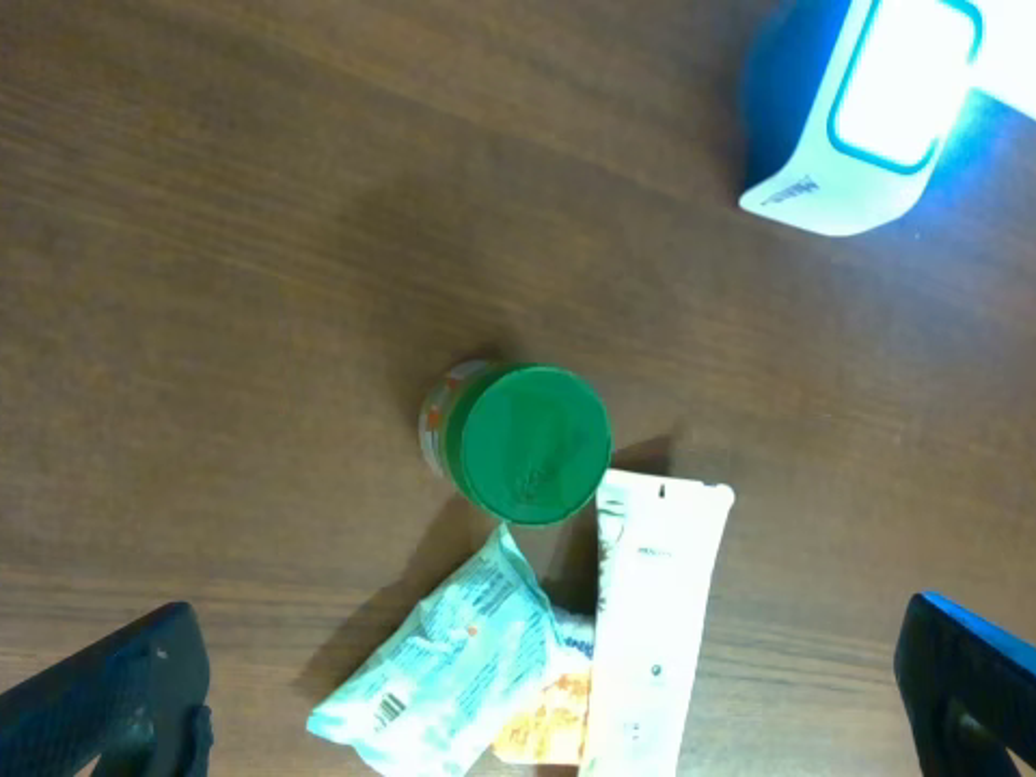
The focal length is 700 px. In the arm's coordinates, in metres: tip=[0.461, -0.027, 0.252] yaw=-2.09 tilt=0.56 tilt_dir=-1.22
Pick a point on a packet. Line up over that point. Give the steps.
Packet: at (465, 665)
Spot straight below the gripper: (349, 440)
Error right in the image ~ 0.049 m
Error up in the image ~ -0.106 m
Image right, in the arm's axes = (cos(yaw), sin(yaw)) = (cos(-2.09), sin(-2.09)) = (-0.496, -0.868)
Image up, in the arm's axes = (-sin(yaw), cos(yaw)) = (0.868, -0.496)
Move = error right * image right + error up * image up = 0.049 * (-0.496, -0.868) + (-0.106) * (0.868, -0.496) = (-0.116, 0.010) m
Target = tip + move = (0.461, -0.027) + (-0.116, 0.010) = (0.345, -0.017) m
Length of the move = sqrt((-0.116)**2 + 0.010**2) = 0.116 m
Lined up before the move (within 0.02 m)? 0.116 >= 0.02, so no
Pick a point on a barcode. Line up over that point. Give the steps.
Barcode: at (389, 711)
Spot straight below the gripper: (349, 440)
Error right in the image ~ 0.015 m
Error up in the image ~ -0.126 m
Image right, in the arm's axes = (cos(yaw), sin(yaw)) = (cos(-2.09), sin(-2.09)) = (-0.496, -0.868)
Image up, in the arm's axes = (-sin(yaw), cos(yaw)) = (0.868, -0.496)
Move = error right * image right + error up * image up = 0.015 * (-0.496, -0.868) + (-0.126) * (0.868, -0.496) = (-0.117, 0.049) m
Target = tip + move = (0.461, -0.027) + (-0.117, 0.049) = (0.344, 0.022) m
Length of the move = sqrt((-0.117)**2 + 0.049**2) = 0.127 m
Lined up before the move (within 0.02 m)? 0.127 >= 0.02, so no
